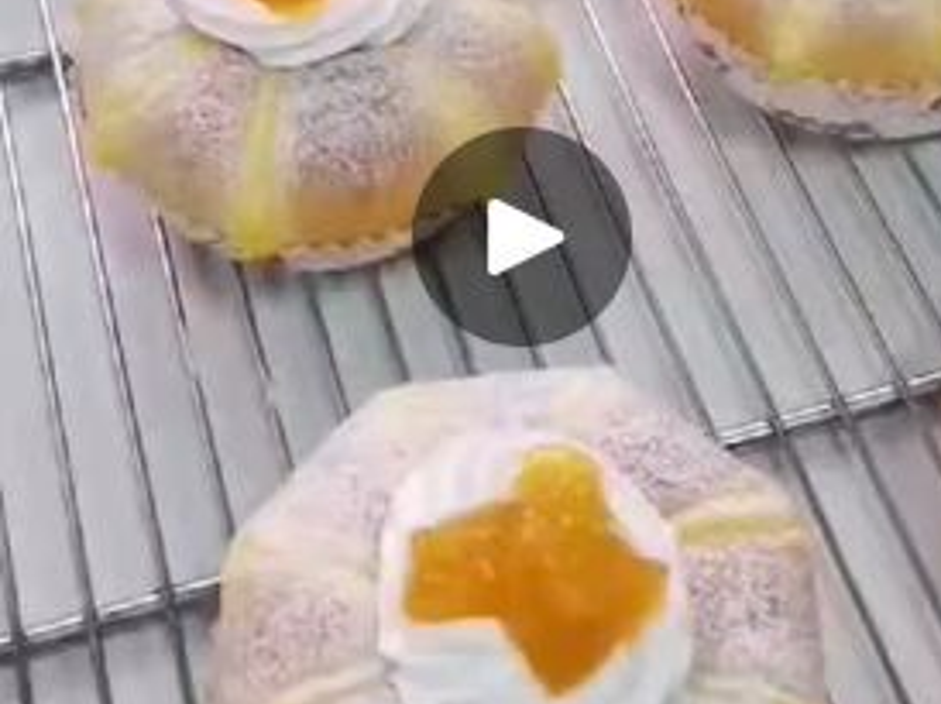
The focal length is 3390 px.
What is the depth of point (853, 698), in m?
0.612
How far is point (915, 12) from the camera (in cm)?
68.4
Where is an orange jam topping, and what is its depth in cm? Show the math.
Pixel: (540, 571)
Edge pixels: (417, 540), (661, 602)
Size in pixels = √((661 − 417)² + (602 − 540)²) = 252 px
Physical size ≈ 4.1 cm
Depth = focal length × physical size ÷ size in pixels = 3390 × 4.1 ÷ 252 = 55.2 cm
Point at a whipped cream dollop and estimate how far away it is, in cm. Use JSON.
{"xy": [485, 650], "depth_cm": 55.5}
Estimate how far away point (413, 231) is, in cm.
67.4
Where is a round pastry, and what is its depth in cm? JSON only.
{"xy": [520, 678], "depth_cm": 55.4}
